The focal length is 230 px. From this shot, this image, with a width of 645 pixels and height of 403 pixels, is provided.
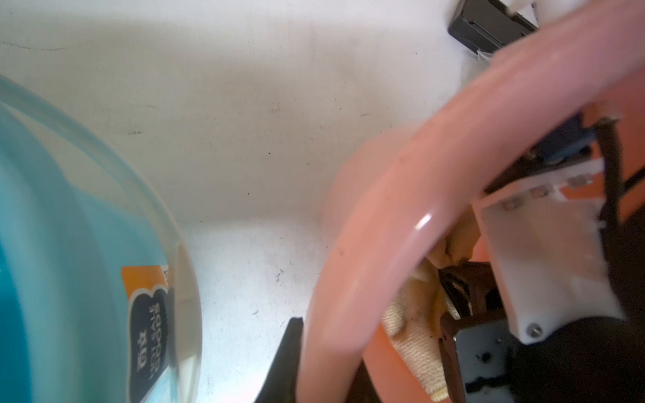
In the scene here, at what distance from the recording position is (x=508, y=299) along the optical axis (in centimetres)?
11.5

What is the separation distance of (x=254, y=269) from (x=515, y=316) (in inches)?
7.95

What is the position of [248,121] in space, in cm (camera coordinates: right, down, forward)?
(-8.4, -8.5, 25.9)

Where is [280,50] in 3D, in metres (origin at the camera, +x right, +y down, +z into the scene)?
(-0.054, -0.178, 0.286)

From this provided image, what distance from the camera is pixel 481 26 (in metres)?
0.35

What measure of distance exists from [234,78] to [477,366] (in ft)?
1.04

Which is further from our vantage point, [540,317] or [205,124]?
[205,124]

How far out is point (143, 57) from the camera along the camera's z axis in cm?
24.4

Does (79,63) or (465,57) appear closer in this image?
(79,63)

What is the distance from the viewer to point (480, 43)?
353 mm

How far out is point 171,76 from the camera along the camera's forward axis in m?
0.25

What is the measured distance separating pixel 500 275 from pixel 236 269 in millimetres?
209

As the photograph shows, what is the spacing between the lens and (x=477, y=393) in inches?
4.88

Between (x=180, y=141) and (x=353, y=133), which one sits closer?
(x=180, y=141)

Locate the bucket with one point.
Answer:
(400,208)

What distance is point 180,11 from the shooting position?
26.4cm

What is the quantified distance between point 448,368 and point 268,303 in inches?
6.22

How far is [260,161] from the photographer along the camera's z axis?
254 mm
